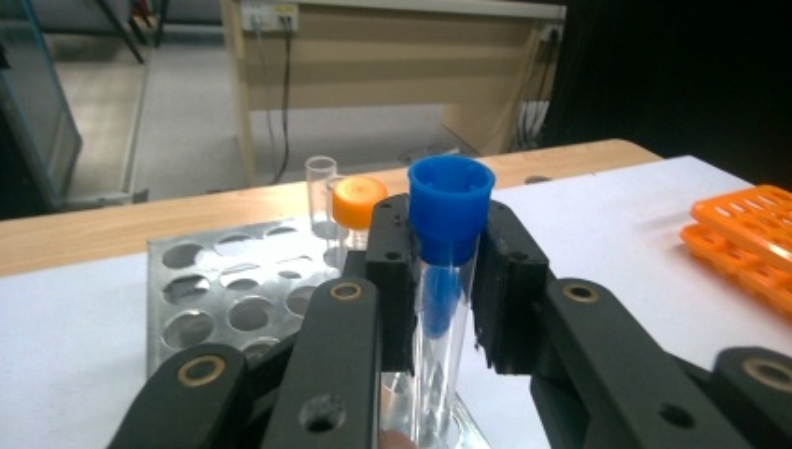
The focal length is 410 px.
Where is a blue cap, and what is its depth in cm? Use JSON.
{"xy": [454, 199], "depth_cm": 8.6}
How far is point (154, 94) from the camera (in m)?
2.356
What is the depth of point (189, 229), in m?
0.354
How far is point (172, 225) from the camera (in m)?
0.357
